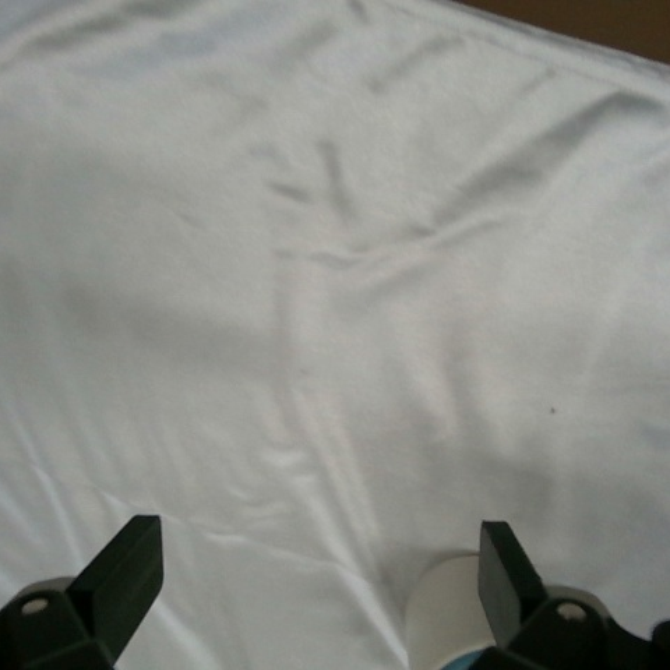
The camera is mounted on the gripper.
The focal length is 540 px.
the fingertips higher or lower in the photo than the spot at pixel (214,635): higher
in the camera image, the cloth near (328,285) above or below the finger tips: above
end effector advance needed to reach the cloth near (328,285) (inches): 7
